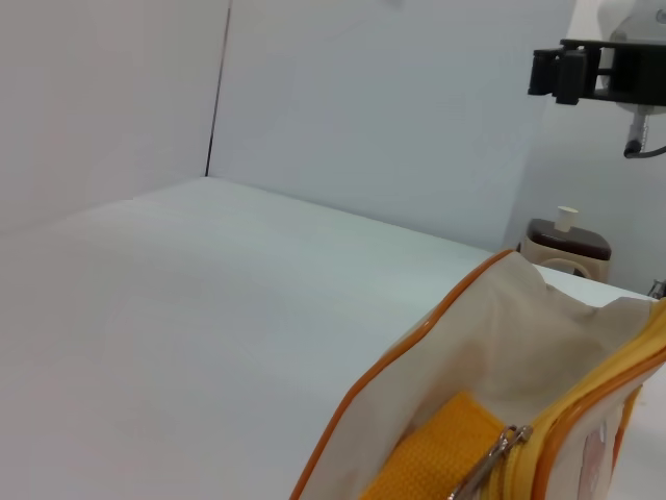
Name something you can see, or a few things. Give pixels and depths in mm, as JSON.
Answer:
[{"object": "white cap", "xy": [565, 220], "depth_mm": 2388}]

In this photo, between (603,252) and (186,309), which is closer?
(186,309)

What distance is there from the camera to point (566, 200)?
2474 millimetres

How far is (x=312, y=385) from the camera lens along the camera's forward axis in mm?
408

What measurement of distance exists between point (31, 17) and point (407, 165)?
1.495 feet

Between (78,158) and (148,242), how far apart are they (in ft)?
0.344

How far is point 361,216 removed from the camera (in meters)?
0.833

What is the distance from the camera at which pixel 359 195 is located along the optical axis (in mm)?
829

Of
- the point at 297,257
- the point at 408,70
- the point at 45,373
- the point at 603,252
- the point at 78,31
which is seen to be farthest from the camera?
the point at 603,252

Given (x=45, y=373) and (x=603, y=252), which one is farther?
(x=603, y=252)

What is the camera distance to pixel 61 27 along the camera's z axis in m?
0.535

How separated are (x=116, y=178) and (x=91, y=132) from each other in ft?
0.237

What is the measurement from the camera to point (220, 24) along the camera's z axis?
80.5cm

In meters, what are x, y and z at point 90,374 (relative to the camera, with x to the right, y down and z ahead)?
(-0.138, 0.071, 0.374)

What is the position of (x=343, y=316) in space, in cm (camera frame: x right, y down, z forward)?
(1.5, 5.2, 52.2)

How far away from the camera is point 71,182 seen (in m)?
0.601

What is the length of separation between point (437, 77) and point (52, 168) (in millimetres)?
447

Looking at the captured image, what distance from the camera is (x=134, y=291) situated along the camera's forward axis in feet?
1.605
